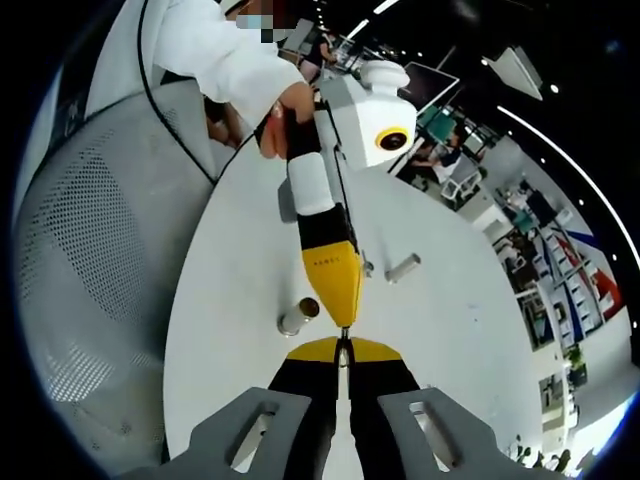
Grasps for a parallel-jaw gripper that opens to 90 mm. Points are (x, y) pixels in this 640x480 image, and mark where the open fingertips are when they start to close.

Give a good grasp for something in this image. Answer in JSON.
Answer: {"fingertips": [[388, 257], [417, 279]]}

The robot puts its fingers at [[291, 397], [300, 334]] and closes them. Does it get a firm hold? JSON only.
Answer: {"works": false, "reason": "misses"}

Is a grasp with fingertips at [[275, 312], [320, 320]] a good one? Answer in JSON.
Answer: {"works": true}

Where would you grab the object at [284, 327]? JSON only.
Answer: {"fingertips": [[278, 314], [317, 321]]}

